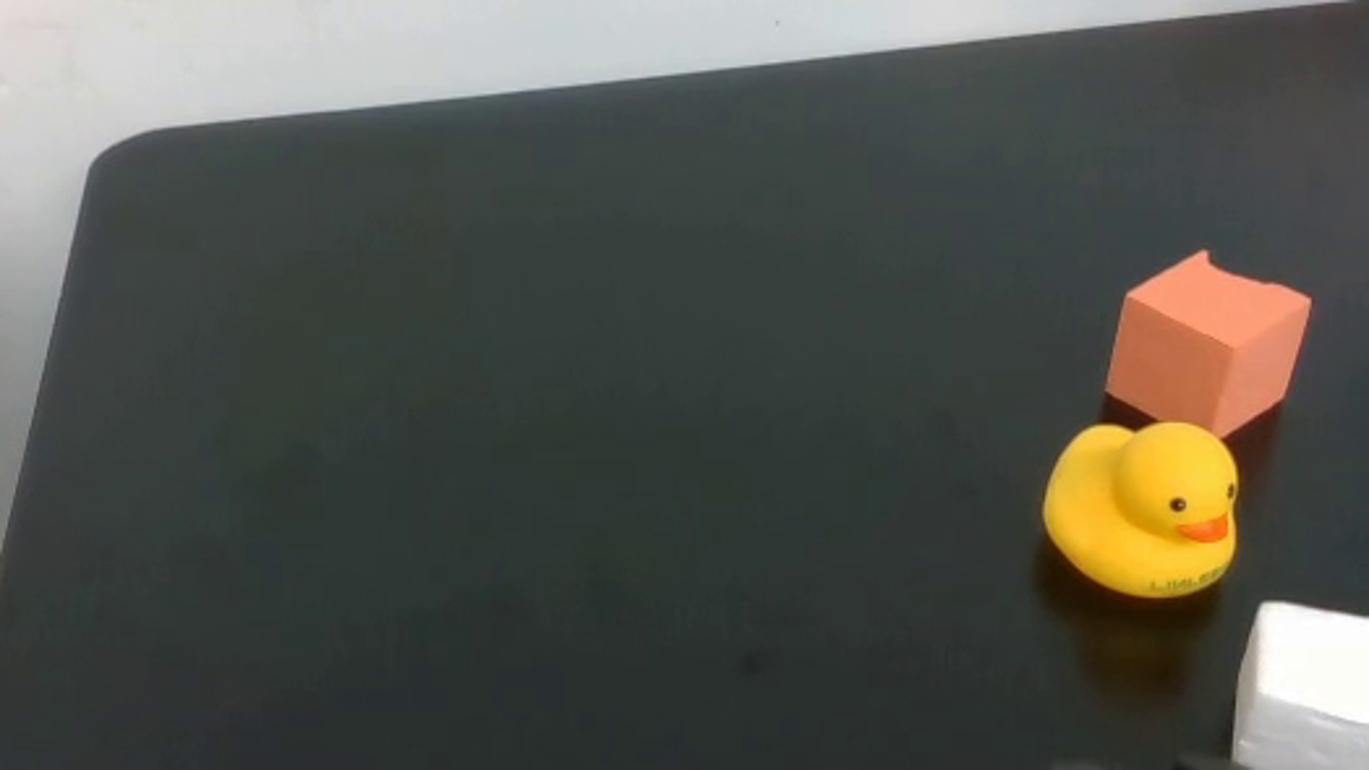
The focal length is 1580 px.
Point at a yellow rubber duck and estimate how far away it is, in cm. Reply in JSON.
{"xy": [1143, 512], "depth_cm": 41.7}
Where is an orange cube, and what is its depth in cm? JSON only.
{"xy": [1205, 343], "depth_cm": 46.1}
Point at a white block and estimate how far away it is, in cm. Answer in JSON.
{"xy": [1307, 698], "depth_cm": 36.9}
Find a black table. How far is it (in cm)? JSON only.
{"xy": [560, 593], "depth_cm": 44.4}
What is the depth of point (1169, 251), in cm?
55.6
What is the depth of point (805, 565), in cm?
44.5
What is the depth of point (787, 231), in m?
0.59
